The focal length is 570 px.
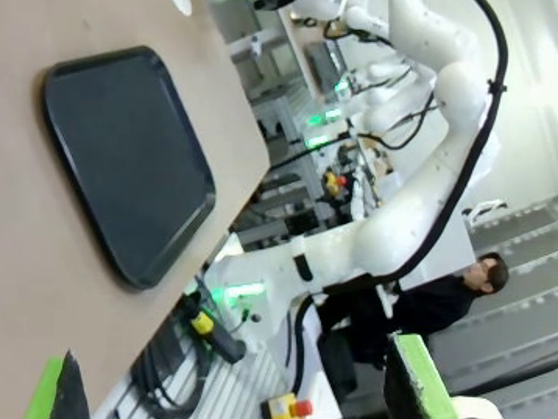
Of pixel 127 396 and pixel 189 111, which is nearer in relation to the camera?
pixel 127 396

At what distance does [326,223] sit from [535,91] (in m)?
3.374

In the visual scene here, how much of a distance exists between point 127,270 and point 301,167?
6.621ft

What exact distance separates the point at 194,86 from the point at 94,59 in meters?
0.334

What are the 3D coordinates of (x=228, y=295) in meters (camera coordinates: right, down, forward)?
(-0.099, 0.172, 1.133)

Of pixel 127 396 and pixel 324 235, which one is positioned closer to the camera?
pixel 127 396

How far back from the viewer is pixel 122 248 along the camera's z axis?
59.6 cm

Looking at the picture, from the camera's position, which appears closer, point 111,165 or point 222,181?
point 111,165

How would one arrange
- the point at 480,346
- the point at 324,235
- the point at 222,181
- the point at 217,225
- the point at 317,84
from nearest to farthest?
1. the point at 217,225
2. the point at 222,181
3. the point at 324,235
4. the point at 317,84
5. the point at 480,346

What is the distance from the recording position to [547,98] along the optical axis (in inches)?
187.15

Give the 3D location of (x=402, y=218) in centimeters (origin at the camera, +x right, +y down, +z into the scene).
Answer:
(23.0, 1.9, 104.3)

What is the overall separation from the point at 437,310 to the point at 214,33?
2.111 metres

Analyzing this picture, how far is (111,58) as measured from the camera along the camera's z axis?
0.675 meters

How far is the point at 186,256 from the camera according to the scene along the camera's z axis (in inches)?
28.94

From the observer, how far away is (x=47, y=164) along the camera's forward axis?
0.512 metres

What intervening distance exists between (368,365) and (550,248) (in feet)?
8.464

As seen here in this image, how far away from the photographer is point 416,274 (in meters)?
2.500

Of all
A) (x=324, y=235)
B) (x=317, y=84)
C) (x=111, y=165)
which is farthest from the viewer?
(x=317, y=84)

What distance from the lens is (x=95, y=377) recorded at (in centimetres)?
49.0

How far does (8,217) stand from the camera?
44.0 centimetres

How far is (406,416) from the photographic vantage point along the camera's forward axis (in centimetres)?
11.4

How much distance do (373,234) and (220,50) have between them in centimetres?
49.5

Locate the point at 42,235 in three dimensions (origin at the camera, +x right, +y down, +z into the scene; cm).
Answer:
(-21.0, 2.6, 47.9)
